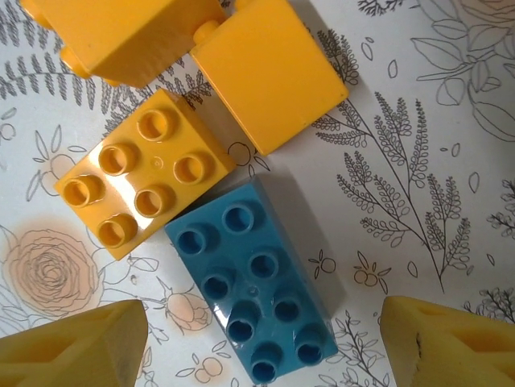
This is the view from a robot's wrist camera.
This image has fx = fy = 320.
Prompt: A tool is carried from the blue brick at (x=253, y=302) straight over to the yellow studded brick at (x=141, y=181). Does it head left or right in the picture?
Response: left

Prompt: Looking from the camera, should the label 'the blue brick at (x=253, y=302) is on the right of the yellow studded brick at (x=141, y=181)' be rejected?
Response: no

